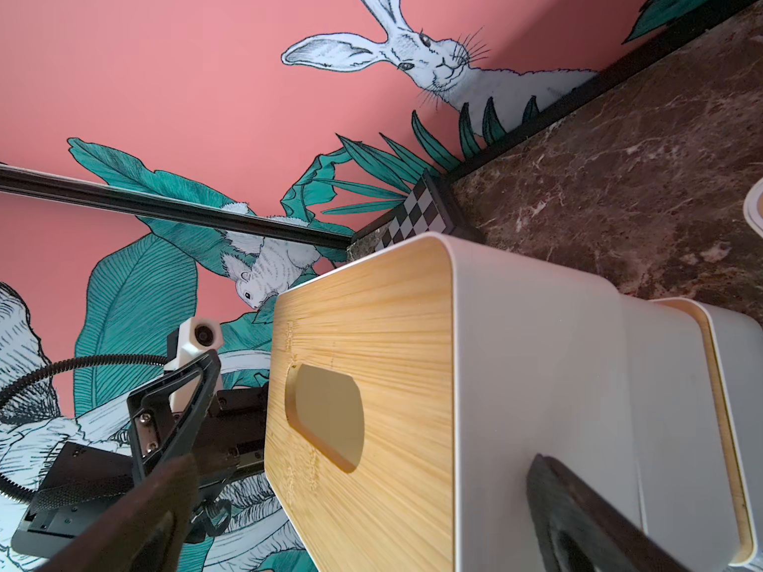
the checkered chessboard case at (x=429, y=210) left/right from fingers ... Right: 10.4cm
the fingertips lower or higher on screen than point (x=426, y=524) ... Higher
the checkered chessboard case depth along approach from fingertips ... 42.8cm
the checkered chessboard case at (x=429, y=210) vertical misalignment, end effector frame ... Down: 4.5cm
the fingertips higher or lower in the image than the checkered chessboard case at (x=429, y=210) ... Lower
